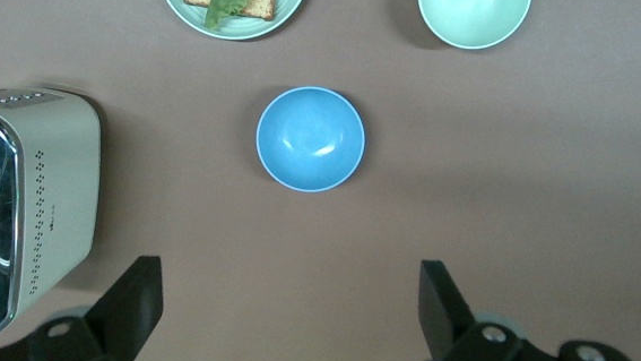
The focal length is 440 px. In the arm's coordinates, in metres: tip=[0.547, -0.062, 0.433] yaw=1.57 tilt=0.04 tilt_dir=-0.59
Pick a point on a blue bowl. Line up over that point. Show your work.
Blue bowl: at (311, 135)
Going straight down, the gripper lands at: (318, 126)
Gap right in the picture ≈ -0.009 m
Gap up in the picture ≈ -0.011 m
Picture right, in the arm's axes = (cos(yaw), sin(yaw)) = (cos(1.57), sin(1.57)) = (0.001, 1.000)
Picture up, in the arm's axes = (-sin(yaw), cos(yaw)) = (-1.000, 0.001)
Move = gap right · picture right + gap up · picture up = -0.009 · (0.001, 1.000) + (-0.011) · (-1.000, 0.001) = (0.011, -0.009) m
New position = tip + move = (0.547, -0.062) + (0.011, -0.009) = (0.558, -0.071) m
Length of the move = √(0.011² + (-0.009)²) = 0.014 m
Lined up already (within 0.02 m)? 0.014 < 0.02, so yes
